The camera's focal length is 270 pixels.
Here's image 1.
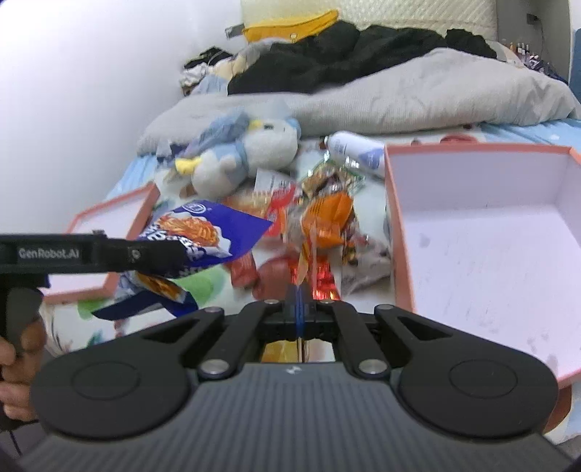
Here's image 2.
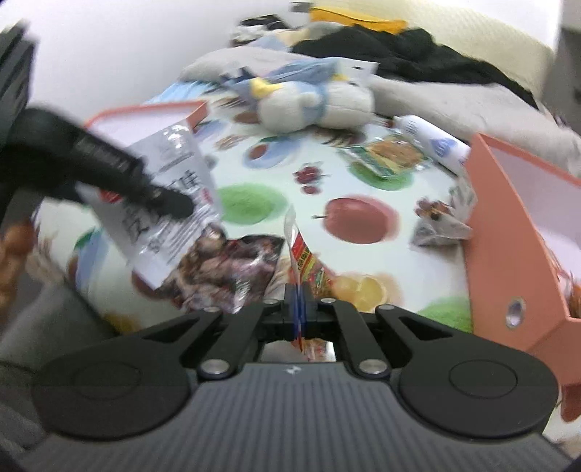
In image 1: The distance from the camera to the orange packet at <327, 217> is 34.7 cm.
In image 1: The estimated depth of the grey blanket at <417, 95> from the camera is 52.5 cm.
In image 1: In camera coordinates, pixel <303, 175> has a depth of 52.0 cm.
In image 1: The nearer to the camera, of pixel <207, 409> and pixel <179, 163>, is pixel <207, 409>.
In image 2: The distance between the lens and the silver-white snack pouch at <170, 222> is 18.2 cm.
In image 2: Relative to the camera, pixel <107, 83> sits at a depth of 85.9 cm.
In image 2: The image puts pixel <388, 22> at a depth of 130.2 cm.
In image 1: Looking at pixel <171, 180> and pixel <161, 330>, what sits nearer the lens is pixel <161, 330>.
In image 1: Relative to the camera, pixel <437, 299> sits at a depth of 27.7 cm.
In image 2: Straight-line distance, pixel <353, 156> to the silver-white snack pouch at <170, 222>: 33.9 cm.
